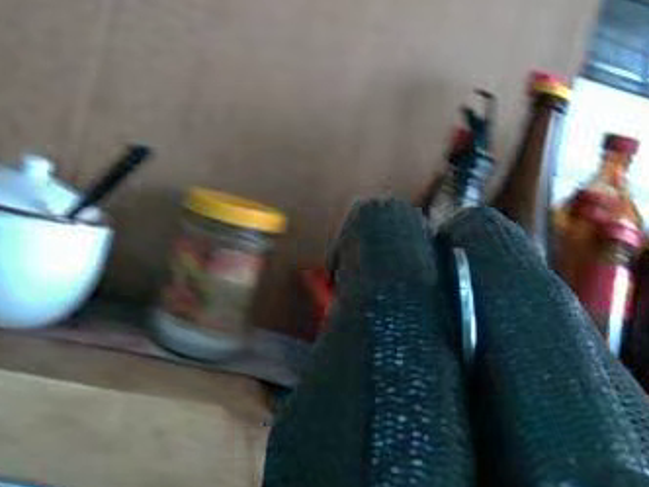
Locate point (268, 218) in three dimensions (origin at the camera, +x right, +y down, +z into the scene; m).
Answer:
(-0.040, -0.019, 0.575)

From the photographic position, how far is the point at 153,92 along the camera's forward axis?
2.045 ft

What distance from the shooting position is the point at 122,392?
484 mm

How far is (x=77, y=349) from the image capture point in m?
0.54

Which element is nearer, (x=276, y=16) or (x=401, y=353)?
(x=401, y=353)

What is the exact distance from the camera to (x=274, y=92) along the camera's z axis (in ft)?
2.09

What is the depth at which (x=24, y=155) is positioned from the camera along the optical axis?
1.841 feet

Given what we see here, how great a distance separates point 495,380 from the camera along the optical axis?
0.07m

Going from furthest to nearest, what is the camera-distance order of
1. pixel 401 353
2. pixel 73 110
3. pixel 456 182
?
pixel 73 110
pixel 456 182
pixel 401 353

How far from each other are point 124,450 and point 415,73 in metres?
0.39

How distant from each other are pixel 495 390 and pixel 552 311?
10mm

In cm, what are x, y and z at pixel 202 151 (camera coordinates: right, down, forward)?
(-9.8, -7.4, 63.8)

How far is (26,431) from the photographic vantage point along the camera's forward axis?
0.39m

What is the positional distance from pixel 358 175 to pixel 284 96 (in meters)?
0.09

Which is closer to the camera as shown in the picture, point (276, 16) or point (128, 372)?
point (128, 372)

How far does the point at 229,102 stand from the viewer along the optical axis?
2.079 ft

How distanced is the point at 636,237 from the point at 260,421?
0.28m

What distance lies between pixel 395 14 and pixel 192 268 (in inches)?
10.41

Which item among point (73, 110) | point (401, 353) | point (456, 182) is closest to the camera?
point (401, 353)

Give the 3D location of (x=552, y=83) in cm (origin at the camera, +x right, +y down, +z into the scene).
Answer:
(15.5, -10.9, 53.2)

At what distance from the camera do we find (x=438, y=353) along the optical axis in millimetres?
67

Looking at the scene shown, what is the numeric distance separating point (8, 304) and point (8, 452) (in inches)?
7.11

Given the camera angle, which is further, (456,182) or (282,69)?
(282,69)
